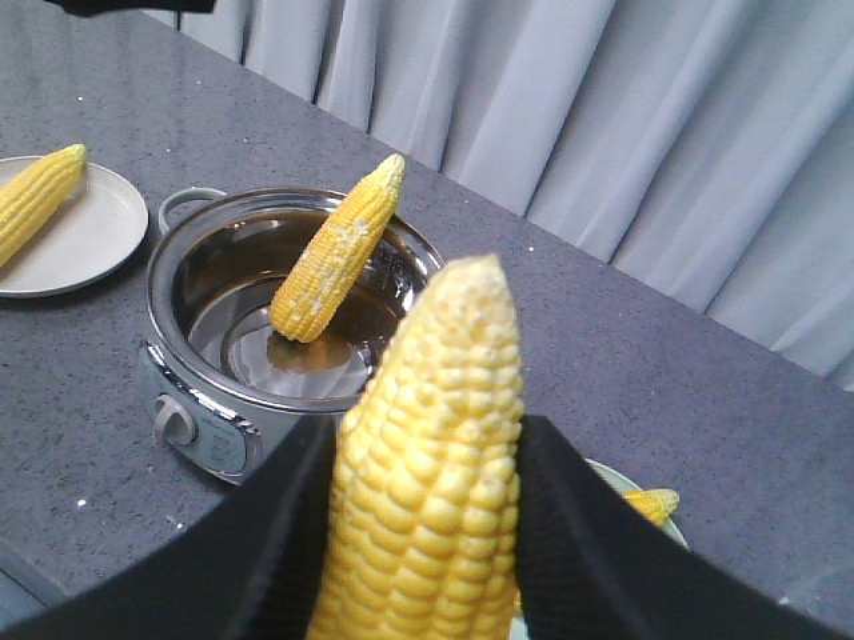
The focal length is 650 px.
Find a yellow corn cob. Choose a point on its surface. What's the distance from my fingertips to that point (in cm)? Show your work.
Where the fingertips would meet: pixel (424, 461), depth ~ 12.0 cm
Yellow corn cob: pixel (419, 560), depth ~ 10.3 cm
Forward = object depth - fingertip depth = 10.3 - 12.0 = -1.7 cm
Right of the fingertips ~ -0.1 cm
Down from the fingertips ~ 1.1 cm
Straight-line distance = sqrt(forward**2 + right**2 + down**2) = sqrt((-1.7)**2 + (-0.1)**2 + 1.1**2) = 2.0 cm
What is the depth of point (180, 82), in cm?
89.7
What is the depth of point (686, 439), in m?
0.661
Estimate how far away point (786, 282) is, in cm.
74.9
